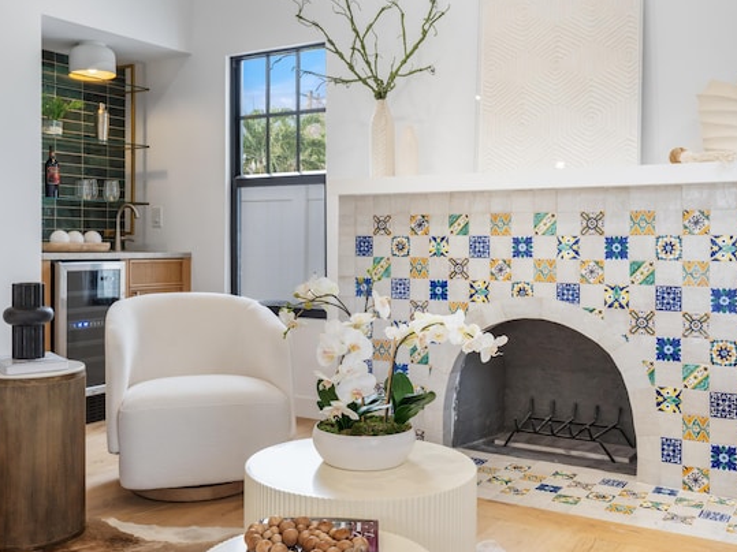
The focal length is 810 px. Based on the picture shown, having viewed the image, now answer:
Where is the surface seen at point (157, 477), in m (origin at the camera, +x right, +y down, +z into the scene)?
(-0.79, 0.75, 3.03)

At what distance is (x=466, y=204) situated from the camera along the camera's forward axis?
12.5 feet

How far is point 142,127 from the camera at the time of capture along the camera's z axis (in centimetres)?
528

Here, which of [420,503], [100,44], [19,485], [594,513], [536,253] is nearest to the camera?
[420,503]

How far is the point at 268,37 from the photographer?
15.6 feet

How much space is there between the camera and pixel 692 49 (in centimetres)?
351

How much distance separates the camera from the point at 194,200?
5030 millimetres

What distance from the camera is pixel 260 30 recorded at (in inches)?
188

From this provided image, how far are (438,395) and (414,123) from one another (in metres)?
1.40

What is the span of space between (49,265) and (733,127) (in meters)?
3.32

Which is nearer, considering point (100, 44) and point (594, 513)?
point (594, 513)

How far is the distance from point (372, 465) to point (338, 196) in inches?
87.0

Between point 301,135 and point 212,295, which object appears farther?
point 301,135

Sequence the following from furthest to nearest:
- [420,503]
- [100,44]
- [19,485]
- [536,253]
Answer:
1. [100,44]
2. [536,253]
3. [19,485]
4. [420,503]

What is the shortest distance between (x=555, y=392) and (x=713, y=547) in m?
1.47

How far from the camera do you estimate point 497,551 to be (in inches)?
104

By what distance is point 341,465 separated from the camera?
2121 millimetres

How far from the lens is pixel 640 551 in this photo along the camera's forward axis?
2.70 meters

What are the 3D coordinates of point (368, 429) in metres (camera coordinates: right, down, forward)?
(0.00, 0.40, 2.14)

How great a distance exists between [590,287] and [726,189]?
0.67 metres

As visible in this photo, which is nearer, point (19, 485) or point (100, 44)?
point (19, 485)

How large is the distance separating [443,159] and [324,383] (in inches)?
86.6

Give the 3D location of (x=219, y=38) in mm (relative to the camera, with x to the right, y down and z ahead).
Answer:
(-905, -1440, 4928)
